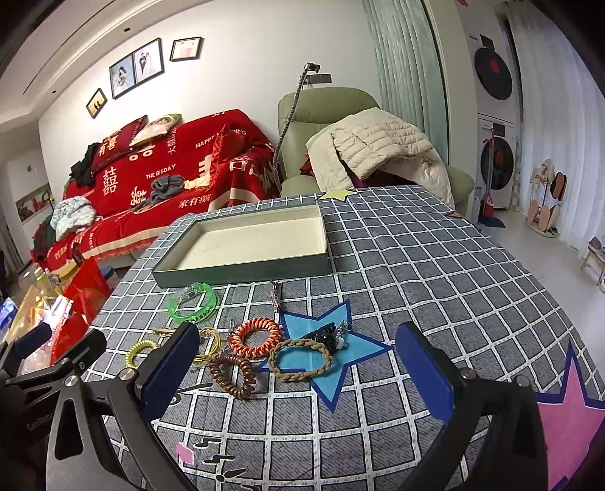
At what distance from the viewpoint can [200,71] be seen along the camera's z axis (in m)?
1.42

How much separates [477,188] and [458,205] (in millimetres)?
812

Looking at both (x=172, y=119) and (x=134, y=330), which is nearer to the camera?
(x=134, y=330)

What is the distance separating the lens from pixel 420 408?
14.7 centimetres

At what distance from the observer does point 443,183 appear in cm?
78.4

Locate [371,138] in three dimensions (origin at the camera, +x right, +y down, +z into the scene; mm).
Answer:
(276, -440, 741)

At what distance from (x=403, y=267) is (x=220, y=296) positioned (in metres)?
0.27

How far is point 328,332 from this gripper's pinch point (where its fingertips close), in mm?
107

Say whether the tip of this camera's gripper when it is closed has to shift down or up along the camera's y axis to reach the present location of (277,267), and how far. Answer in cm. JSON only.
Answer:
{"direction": "up", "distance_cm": 2.3}

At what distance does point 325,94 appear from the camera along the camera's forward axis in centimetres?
125.7

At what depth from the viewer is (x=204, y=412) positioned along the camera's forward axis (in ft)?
0.56

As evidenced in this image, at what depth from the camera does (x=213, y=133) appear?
1.52 metres

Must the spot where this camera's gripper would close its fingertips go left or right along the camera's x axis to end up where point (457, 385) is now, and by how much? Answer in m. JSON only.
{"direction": "right", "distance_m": 0.052}

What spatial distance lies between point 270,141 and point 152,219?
1.12m

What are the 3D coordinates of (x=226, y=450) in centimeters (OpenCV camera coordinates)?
(-5.9, 16.1, 13.9)

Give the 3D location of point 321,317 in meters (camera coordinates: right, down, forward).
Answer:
(0.030, 0.068, 0.261)

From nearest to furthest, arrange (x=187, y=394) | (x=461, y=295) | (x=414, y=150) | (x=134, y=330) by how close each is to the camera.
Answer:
(x=187, y=394)
(x=461, y=295)
(x=134, y=330)
(x=414, y=150)

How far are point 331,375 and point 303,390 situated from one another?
1.18 inches

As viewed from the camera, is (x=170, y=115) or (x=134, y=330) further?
(x=170, y=115)

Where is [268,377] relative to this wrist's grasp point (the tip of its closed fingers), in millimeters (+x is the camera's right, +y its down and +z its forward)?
(-28, 79, 74)

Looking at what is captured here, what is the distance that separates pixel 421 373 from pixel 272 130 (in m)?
1.97

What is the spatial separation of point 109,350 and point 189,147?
5.677ft

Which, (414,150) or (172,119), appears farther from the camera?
(172,119)

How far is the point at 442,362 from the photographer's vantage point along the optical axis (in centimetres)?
6.7

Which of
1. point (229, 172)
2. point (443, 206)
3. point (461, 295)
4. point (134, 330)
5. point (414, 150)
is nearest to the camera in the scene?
point (461, 295)

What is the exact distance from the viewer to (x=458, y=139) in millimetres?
1045

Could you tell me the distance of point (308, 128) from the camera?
50.84 inches
